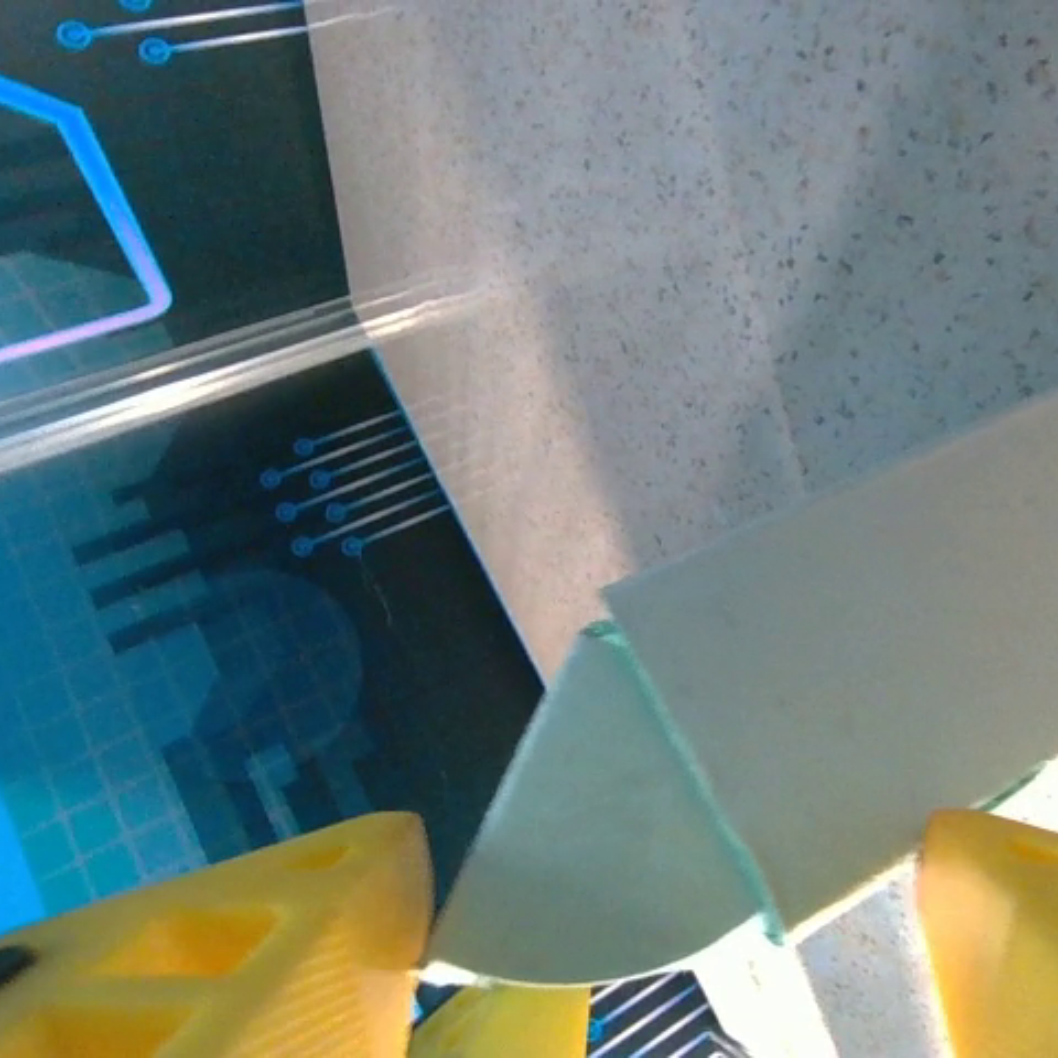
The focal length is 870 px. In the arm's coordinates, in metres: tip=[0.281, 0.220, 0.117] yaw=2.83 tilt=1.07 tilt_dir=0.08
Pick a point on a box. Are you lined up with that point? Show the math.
Box: at (988, 620)
Going straight down, the gripper lands at: (696, 844)
Gap right in the picture: about -0.004 m
Gap up in the picture: about 0.006 m
Picture right, in the arm's axes = (cos(yaw), sin(yaw)) = (cos(2.83), sin(2.83)) = (-0.952, 0.307)
Picture up, in the arm's axes = (-sin(yaw), cos(yaw)) = (-0.307, -0.952)
Move = gap right * picture right + gap up * picture up = -0.004 * (-0.952, 0.307) + 0.006 * (-0.307, -0.952) = (0.002, -0.007) m
Goal = tip + move = (0.281, 0.220) + (0.002, -0.007) = (0.283, 0.213) m
Distance to move = sqrt(0.002^2 + (-0.007)^2) = 0.007 m
Lined up (within 0.02 m)? 0.007 < 0.02, so yes
